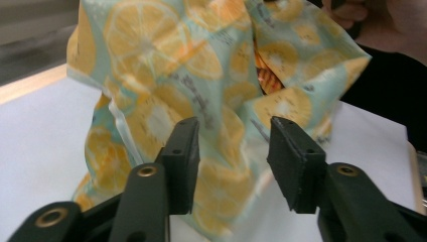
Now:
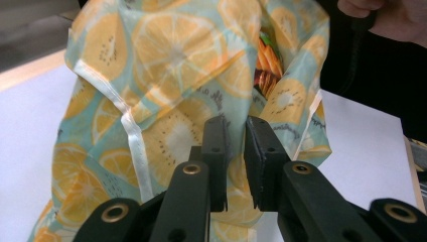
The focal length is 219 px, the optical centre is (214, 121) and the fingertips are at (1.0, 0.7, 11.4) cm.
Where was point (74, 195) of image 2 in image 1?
[104, 167]
